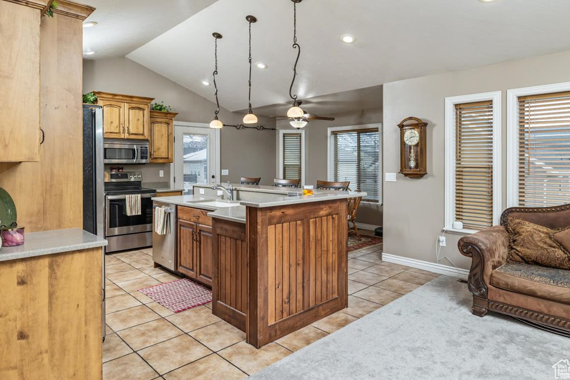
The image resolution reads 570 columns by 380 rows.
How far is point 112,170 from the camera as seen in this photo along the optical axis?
224 inches

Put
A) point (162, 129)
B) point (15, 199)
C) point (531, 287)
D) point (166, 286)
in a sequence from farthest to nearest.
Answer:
point (162, 129) → point (166, 286) → point (531, 287) → point (15, 199)

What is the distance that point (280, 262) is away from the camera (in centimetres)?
271

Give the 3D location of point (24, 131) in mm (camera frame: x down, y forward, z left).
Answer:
(-292, 1776, 1307)

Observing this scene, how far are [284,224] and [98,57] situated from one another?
4.84 metres

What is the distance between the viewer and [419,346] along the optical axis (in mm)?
2579

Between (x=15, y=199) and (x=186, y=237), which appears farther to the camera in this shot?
(x=186, y=237)

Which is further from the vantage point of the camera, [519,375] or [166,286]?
[166,286]

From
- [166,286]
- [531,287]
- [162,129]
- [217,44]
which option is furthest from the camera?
[162,129]

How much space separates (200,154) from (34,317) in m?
5.74

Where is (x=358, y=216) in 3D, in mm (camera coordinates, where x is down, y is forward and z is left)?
(585, 7722, -1592)

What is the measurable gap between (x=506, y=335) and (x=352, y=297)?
134 centimetres

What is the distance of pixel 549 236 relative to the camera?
10.4 feet

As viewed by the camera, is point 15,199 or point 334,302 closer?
point 15,199

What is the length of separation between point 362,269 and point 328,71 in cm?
268

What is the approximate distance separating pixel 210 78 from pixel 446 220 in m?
4.47

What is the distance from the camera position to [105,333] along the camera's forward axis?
2.75 m

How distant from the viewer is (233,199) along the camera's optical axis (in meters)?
4.50

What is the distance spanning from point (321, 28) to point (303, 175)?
4656mm

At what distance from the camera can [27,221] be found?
2.17 metres

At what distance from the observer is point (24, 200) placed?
85.2 inches

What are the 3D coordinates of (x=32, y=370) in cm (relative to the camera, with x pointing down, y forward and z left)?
(83, 164, 117)

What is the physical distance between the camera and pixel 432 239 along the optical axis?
4422 millimetres
